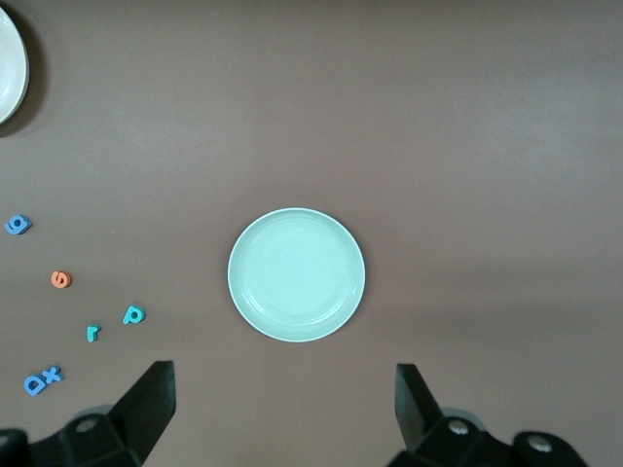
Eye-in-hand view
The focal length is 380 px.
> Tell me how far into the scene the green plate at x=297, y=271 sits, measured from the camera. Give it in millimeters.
~562 mm
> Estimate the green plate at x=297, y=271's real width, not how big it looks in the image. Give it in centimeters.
~19.8 cm
